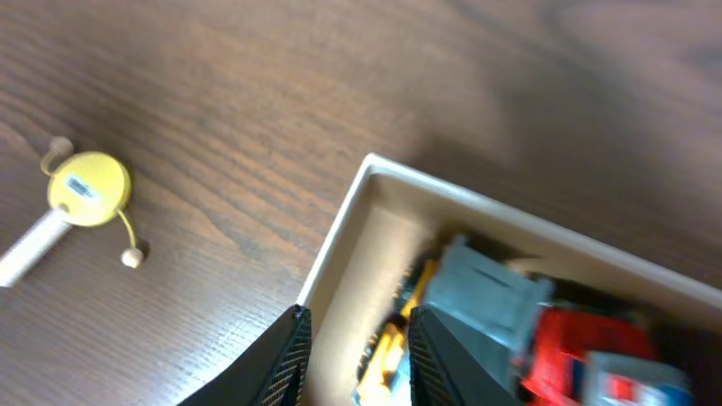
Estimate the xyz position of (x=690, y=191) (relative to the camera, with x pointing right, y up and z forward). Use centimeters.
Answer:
(21.7, 0.7, 23.6)

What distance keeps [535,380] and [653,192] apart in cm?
15.4

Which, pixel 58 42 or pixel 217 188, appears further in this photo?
pixel 58 42

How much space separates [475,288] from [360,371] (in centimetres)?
9.8

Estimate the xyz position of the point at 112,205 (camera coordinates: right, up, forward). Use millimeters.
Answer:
(-161, -3, 239)

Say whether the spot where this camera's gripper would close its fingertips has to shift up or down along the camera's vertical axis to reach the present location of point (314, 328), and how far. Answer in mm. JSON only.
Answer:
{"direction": "down", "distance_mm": 37}

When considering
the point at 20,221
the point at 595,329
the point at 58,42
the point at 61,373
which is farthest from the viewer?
the point at 58,42

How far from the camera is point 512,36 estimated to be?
0.860 ft

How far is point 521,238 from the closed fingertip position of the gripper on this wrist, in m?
0.101

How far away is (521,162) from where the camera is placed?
0.799 feet

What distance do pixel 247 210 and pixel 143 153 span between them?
0.284 ft

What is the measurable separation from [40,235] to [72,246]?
1.9 cm

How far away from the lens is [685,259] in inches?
8.95

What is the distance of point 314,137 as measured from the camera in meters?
0.252

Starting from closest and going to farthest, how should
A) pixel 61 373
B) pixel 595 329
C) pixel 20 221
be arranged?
pixel 595 329 → pixel 61 373 → pixel 20 221

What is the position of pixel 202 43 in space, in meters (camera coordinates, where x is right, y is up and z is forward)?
(-0.115, 0.118, 0.271)

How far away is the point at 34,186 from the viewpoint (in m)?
0.253

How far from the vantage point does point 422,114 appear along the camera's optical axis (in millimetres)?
253

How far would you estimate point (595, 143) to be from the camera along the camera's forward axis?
0.244 metres

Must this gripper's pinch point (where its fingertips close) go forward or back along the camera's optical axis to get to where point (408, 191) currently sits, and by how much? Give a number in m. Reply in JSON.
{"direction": "forward", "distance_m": 0.067}

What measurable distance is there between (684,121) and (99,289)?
40.5cm

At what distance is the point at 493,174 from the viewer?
0.243 metres

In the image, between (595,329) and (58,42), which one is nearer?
(595,329)

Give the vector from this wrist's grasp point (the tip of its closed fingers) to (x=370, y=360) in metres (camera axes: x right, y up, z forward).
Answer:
(0.008, -0.060, 0.123)

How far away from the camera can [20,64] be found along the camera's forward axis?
273 mm

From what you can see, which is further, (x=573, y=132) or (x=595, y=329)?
(x=573, y=132)

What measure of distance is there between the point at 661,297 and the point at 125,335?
0.290 metres
